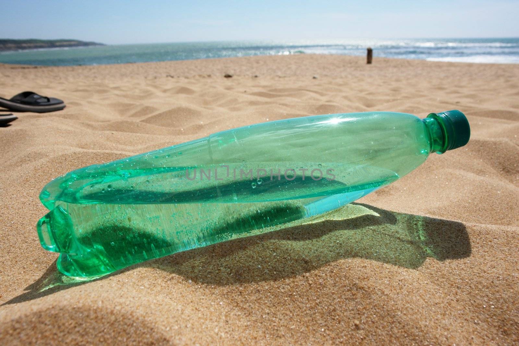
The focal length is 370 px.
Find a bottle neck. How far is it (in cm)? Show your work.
Position in the image: (435, 135)
Edge pixels: (429, 117), (440, 153)
Span in the image = √((440 - 429)² + (153 - 117)²) = 38 px
Real span ≈ 2.8 cm
Depth = focal length · real span / span in the image = 370 · 2.8 / 38 = 27.3 cm
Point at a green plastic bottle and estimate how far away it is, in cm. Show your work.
Position in the image: (230, 185)
Edge pixels: (40, 235), (467, 123)
Span in the image = √((467 - 40)² + (235 - 123)²) = 441 px
Real span ≈ 30.9 cm
Depth = focal length · real span / span in the image = 370 · 30.9 / 441 = 25.9 cm
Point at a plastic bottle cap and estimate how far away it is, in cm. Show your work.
Position in the image: (453, 128)
Edge pixels: (444, 111), (462, 146)
Span in the image = √((462 - 444)² + (146 - 111)²) = 39 px
Real span ≈ 2.8 cm
Depth = focal length · real span / span in the image = 370 · 2.8 / 39 = 26.6 cm
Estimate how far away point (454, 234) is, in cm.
26.7
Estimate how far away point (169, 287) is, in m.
0.215
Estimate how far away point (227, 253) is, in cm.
24.2
